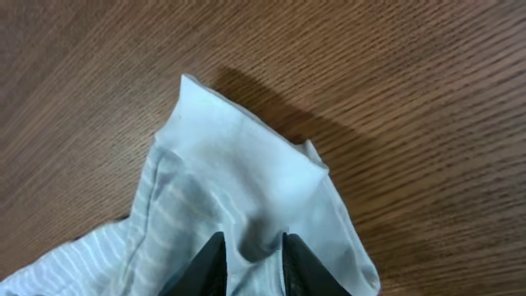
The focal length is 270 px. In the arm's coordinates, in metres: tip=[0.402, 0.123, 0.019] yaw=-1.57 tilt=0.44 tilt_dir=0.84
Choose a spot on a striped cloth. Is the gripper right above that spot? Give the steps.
Striped cloth: at (233, 182)
Where the gripper would land: (280, 217)
Gap right in the picture ≈ -0.023 m
Gap up in the picture ≈ 0.014 m
Picture right, in the arm's axes = (cos(yaw), sin(yaw)) = (cos(-1.57), sin(-1.57)) = (0.001, -1.000)
Picture up, in the arm's axes = (-sin(yaw), cos(yaw)) = (1.000, 0.001)
Move = gap right × picture right + gap up × picture up = -0.023 × (0.001, -1.000) + 0.014 × (1.000, 0.001) = (0.014, 0.023) m
New position = tip + move = (0.402, 0.123) + (0.014, 0.023) = (0.416, 0.146) m
Distance to move = √(0.014² + 0.023²) = 0.027 m
Lined up (within 0.02 m)? 0.027 ≥ 0.02, so no
